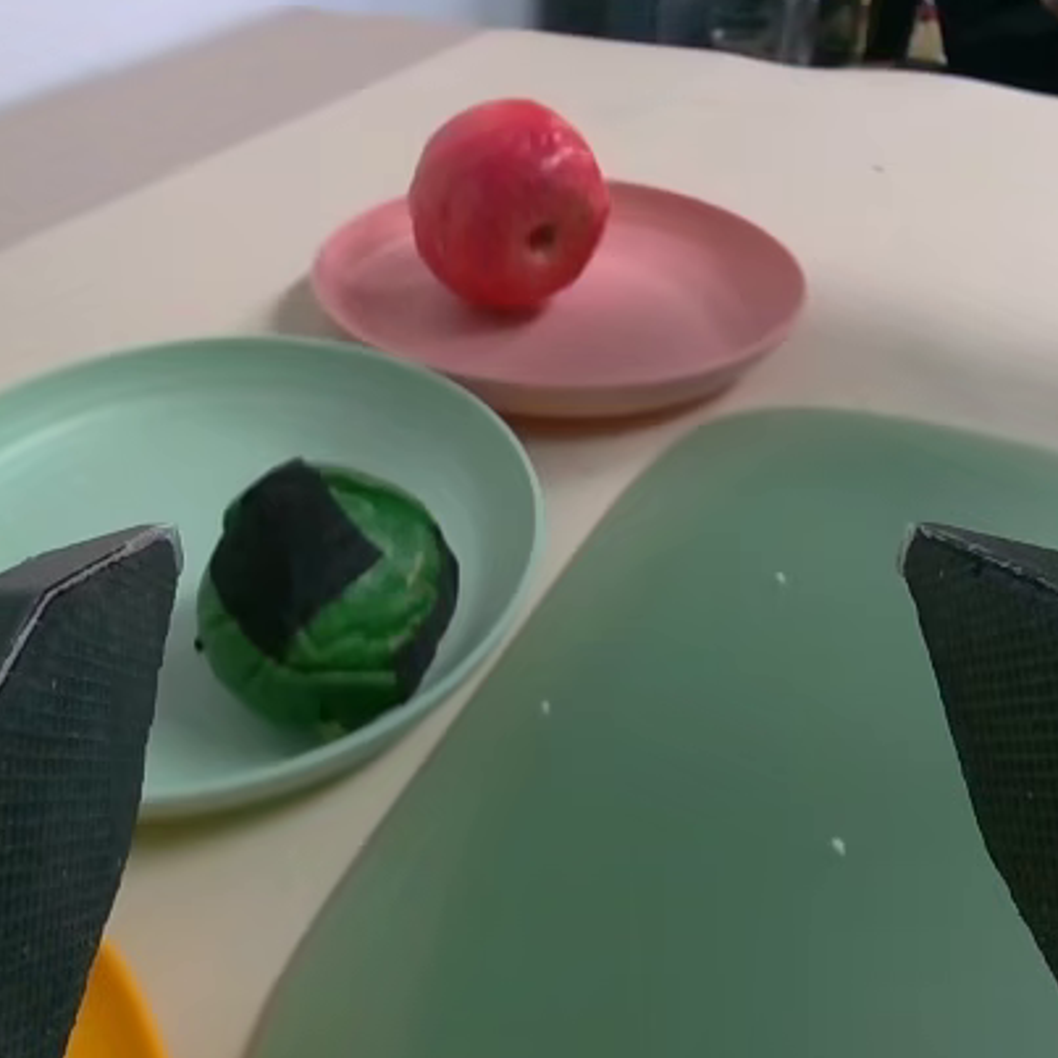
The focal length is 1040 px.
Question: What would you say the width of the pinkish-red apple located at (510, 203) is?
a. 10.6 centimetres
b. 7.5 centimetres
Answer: b

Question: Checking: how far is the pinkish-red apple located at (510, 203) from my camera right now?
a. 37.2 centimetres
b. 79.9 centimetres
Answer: a

